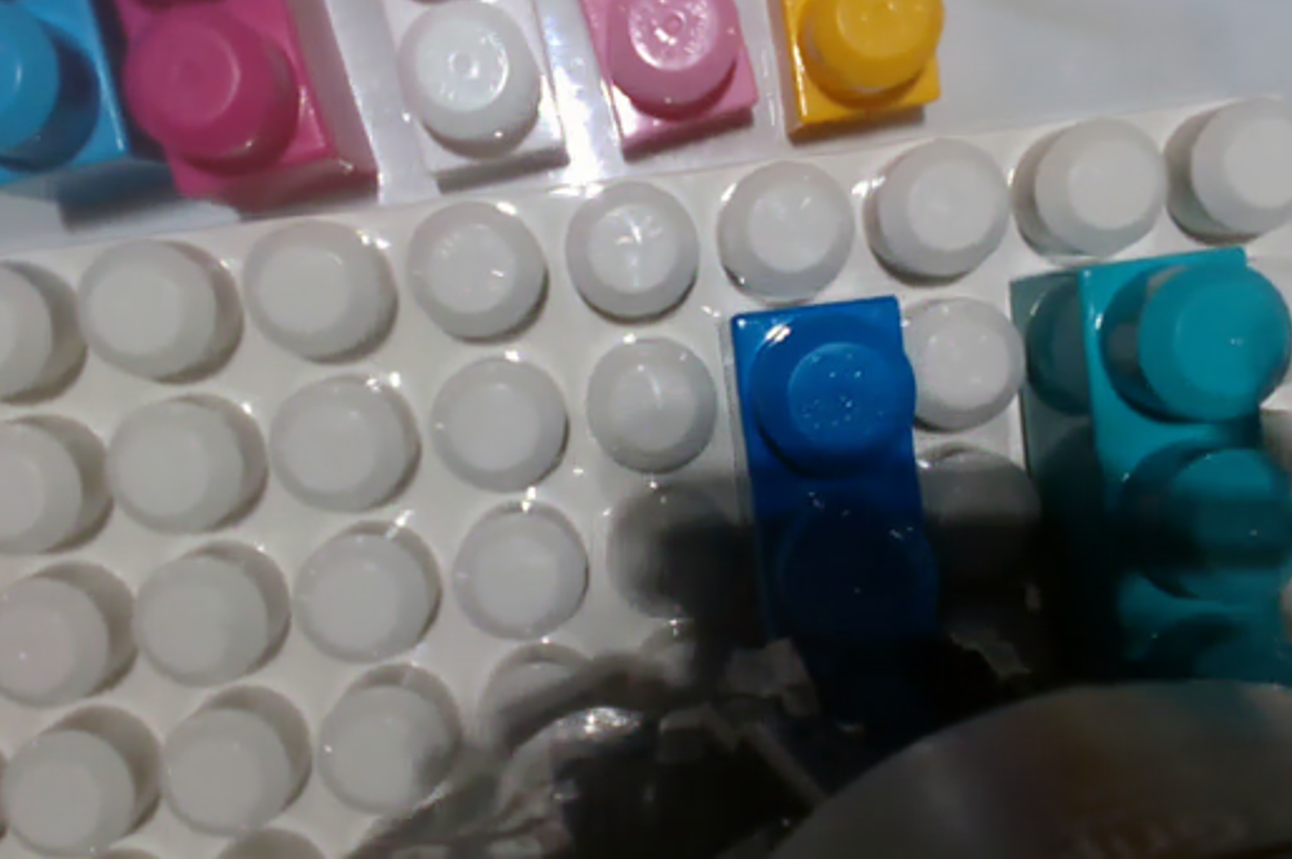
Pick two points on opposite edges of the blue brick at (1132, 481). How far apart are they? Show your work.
Actual span ~ 4.7 cm
Endpoints: (1040, 491), (1275, 466)
Apparent span = sqrt((1275 - 1040)**2 + (491 - 466)**2) = 236 px
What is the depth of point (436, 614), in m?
0.237
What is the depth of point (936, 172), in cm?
22.5
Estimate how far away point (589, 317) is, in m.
0.235
